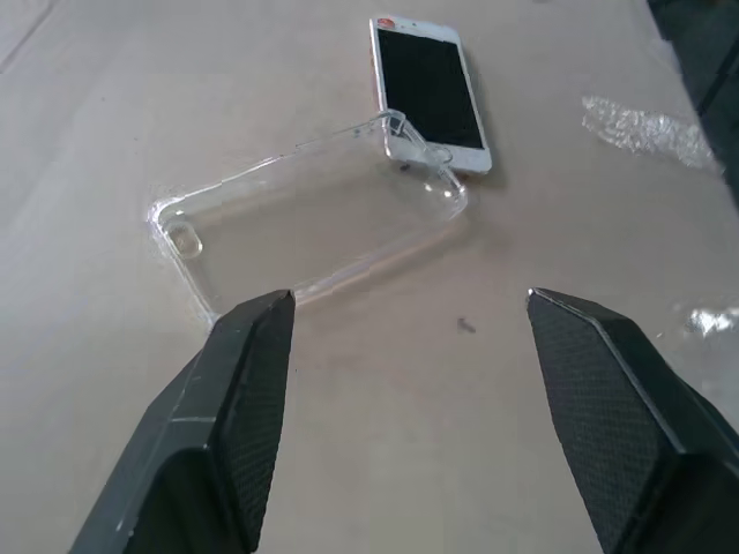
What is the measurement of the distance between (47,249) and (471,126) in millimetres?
196

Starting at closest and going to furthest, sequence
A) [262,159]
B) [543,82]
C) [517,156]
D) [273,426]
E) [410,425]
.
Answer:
1. [273,426]
2. [410,425]
3. [262,159]
4. [517,156]
5. [543,82]

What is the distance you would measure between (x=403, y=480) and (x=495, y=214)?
12.7 cm

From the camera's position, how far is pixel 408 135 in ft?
0.739

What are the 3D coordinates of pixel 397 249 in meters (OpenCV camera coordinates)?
(0.012, -0.012, 0.193)

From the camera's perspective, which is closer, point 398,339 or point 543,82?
point 398,339

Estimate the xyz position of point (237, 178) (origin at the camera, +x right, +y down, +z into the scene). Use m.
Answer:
(-0.056, -0.043, 0.193)

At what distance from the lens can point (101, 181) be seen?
0.179 metres

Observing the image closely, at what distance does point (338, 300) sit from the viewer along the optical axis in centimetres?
17.6

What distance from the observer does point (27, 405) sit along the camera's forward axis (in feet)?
0.443

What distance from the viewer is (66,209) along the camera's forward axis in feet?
0.556

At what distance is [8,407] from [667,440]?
0.543 feet

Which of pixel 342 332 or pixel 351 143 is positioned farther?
pixel 351 143

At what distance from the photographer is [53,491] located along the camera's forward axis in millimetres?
126

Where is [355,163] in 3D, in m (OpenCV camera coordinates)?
(-0.007, -0.054, 0.211)

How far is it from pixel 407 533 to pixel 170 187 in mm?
155

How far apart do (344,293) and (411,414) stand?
0.170 feet

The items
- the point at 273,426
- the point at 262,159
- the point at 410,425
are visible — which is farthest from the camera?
the point at 262,159

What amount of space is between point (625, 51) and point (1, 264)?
14.67 inches

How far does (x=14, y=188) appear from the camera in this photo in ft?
0.555

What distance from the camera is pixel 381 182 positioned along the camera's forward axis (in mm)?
209

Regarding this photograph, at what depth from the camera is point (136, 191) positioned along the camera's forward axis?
0.590 feet

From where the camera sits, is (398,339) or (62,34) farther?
(62,34)
